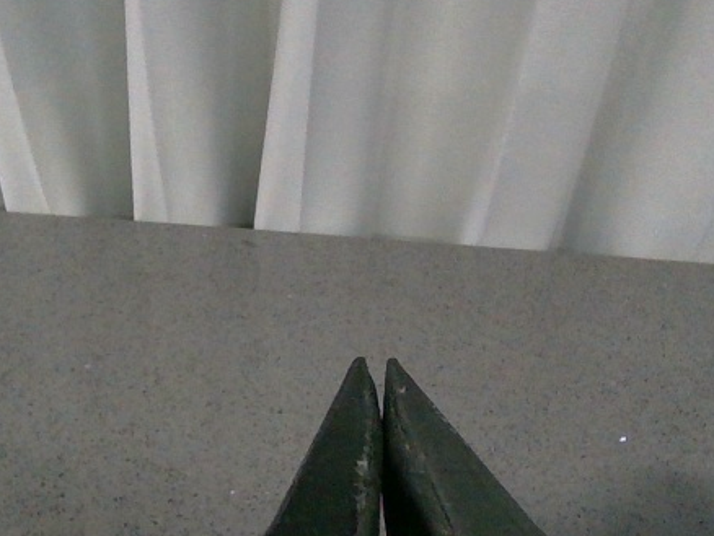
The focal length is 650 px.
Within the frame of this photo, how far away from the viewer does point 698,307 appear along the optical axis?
1.936ft

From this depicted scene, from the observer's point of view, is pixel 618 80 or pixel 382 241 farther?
pixel 382 241

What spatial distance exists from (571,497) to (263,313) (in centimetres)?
26.0

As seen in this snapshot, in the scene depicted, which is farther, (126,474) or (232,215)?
(232,215)

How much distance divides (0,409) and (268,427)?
0.178 metres

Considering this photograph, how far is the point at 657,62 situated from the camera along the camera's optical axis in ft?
1.781

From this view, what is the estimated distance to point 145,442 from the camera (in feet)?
1.340

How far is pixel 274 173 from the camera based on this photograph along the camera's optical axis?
0.596 m

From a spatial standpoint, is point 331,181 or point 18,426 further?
point 331,181

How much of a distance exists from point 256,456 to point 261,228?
0.930 feet

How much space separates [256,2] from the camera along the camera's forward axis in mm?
542

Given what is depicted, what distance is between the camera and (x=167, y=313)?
51.9 cm

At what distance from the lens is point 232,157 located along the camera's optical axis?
1.992 ft

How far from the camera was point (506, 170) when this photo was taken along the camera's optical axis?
591mm

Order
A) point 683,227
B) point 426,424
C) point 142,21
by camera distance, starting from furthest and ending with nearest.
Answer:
point 683,227, point 142,21, point 426,424

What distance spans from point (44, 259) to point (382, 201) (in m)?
0.319

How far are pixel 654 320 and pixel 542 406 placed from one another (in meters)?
0.164

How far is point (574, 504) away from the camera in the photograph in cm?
40.5

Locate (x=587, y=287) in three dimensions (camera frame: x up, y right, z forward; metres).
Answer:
(-0.017, 0.206, 0.600)

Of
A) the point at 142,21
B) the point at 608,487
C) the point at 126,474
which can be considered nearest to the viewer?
the point at 126,474

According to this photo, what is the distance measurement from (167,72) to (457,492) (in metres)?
0.517

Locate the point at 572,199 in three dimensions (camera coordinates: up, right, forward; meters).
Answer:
(0.065, 0.203, 0.630)

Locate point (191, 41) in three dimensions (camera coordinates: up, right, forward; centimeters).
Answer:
(18.6, -13.5, 51.7)
